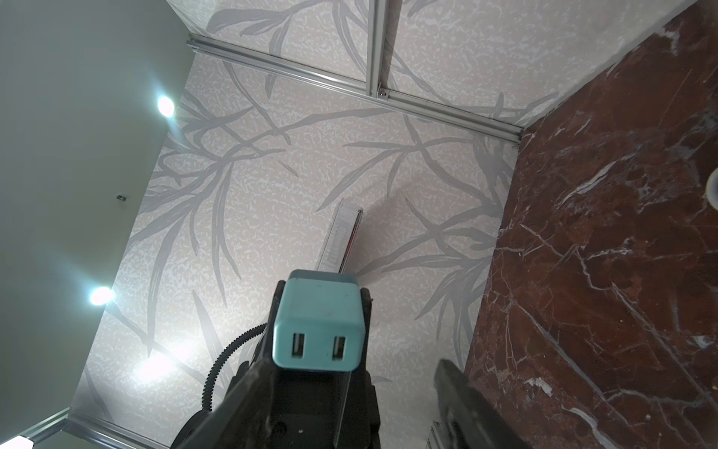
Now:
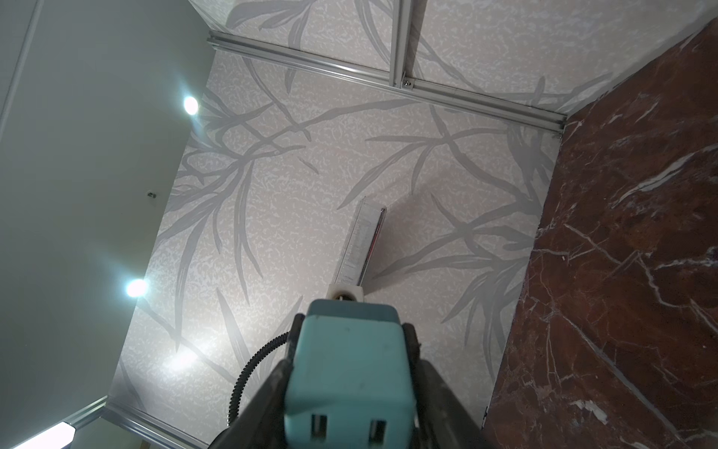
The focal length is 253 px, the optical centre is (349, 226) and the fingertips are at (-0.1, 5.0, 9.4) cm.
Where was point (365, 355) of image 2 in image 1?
[331, 302]
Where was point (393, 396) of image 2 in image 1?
[350, 320]
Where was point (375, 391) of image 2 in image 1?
[338, 317]
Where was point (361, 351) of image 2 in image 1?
[327, 300]
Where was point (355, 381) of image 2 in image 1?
[324, 311]
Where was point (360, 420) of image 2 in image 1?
[327, 337]
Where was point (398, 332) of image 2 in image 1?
[355, 288]
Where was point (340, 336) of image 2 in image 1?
[311, 290]
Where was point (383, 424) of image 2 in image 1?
[343, 340]
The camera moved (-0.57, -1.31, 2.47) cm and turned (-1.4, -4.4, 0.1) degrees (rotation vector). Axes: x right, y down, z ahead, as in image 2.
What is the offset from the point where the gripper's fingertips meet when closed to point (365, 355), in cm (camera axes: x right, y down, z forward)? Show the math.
In image 1: (331, 302)
Lens distortion: small
Without the rotation = (331, 302) rotated by (1.4, 4.4, -0.1) degrees = (351, 295)
Parallax in y = 295 - 355 = -60 px
Pixels from centre = 295 - 226 = 69 px
Depth = (focal length * move down - pixels from centre * move ahead) / parallax = (253 * (-1.31) - 69 * 2.47) / (-60) = (-331.43 - 170.43) / (-60) = -501.86 / (-60) = 8.4 cm
Right of the camera ≈ 0.5 cm
Down from the camera ≈ 4.0 cm
Offset = (right, down, depth) - fingertips = (0.5, 4.0, 8.4) - (-0.1, 5.0, 9.4) = (0.6, -1.0, -1.0) cm
Between the fingers? maybe
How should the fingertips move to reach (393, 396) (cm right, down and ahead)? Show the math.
In image 1: (350, 320)
Lens distortion: small
Without the rotation = (350, 320) rotated by (1.4, 4.4, -0.1) degrees = (370, 313)
Parallax in y = 313 - 396 = -83 px
Pixels from centre = 313 - 226 = 87 px
Depth = (focal length * move down - pixels from centre * move ahead) / parallax = (253 * (-1.31) - 87 * 2.47) / (-83) = (-331.43 - 214.89) / (-83) = -546.32 / (-83) = 6.6 cm
Right of the camera ≈ 1.1 cm
Down from the camera ≈ 4.1 cm
Offset = (right, down, depth) - fingertips = (1.1, 4.1, 6.6) - (-0.1, 5.0, 9.4) = (1.2, -0.9, -2.8) cm
Between the fingers? no
